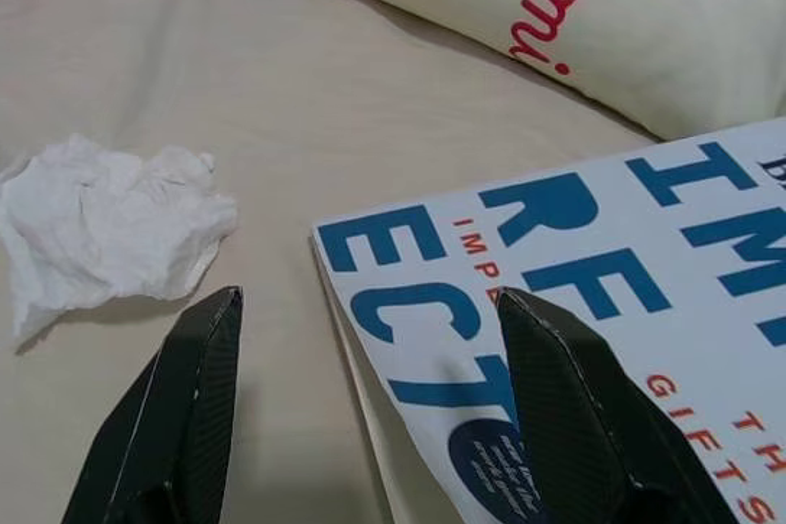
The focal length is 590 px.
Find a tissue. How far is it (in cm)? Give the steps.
Position in the image: (109, 227)
Endpoints: (7, 253), (217, 190)
Apparent span = √((217 − 7)² + (253 − 190)²) = 219 px
Real span ≈ 8.3 cm
Distance from the camera = focal length × real span / apparent span = 590 × 8.3 / 219 = 22.4 cm
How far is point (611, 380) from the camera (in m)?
0.080
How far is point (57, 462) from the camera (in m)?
0.177
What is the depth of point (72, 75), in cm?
28.9
